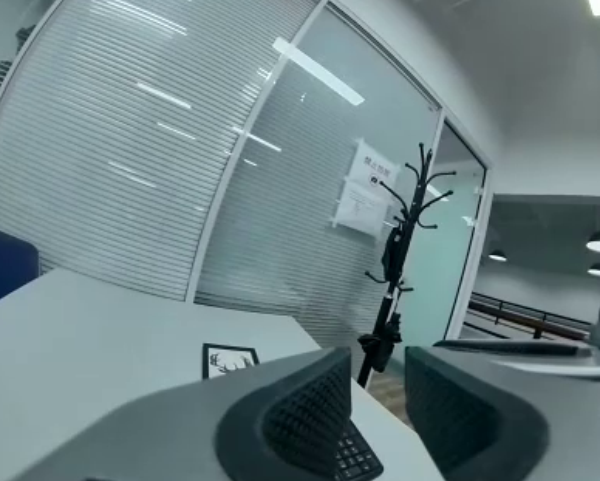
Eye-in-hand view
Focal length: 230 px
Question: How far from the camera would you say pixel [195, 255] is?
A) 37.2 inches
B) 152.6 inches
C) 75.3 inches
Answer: A

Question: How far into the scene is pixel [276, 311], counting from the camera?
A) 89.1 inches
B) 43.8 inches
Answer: B

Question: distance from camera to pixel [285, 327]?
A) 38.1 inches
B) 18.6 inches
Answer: A

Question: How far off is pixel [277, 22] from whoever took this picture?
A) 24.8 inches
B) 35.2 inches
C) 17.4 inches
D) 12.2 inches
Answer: B

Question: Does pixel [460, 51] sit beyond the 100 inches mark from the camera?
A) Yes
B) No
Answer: B

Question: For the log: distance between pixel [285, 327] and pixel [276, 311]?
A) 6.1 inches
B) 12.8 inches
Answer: A

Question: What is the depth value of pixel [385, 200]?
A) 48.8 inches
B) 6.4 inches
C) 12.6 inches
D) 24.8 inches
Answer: A

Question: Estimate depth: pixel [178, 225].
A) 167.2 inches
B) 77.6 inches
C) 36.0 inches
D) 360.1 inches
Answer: C

